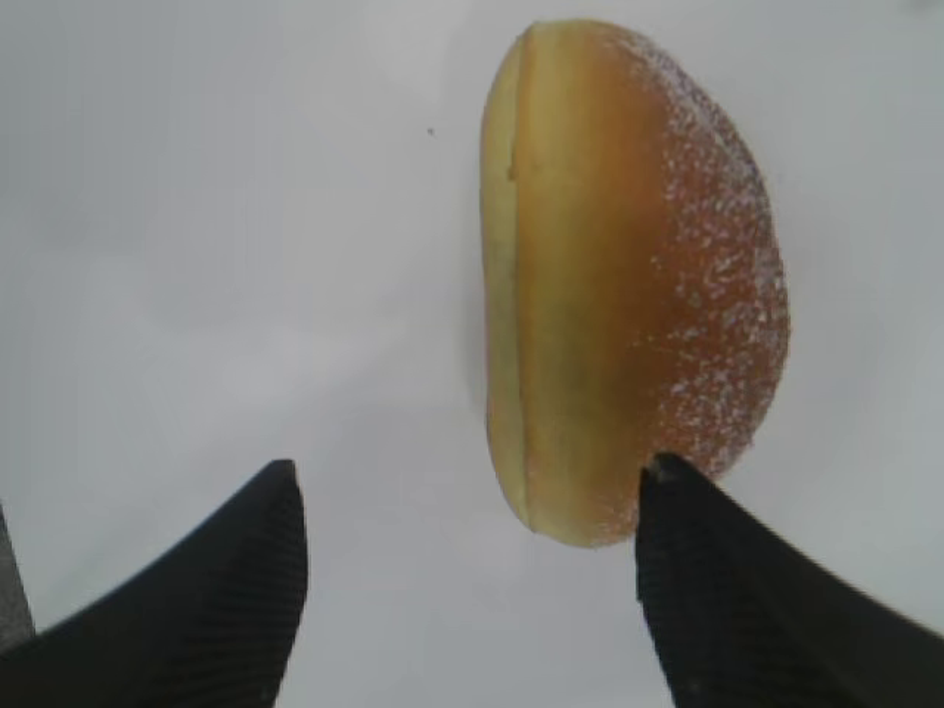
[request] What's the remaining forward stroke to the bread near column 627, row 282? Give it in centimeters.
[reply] 2.0
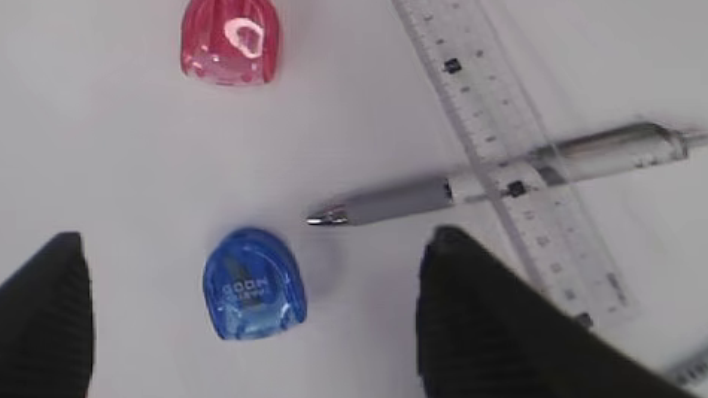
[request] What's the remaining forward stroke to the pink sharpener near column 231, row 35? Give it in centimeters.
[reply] 16.4
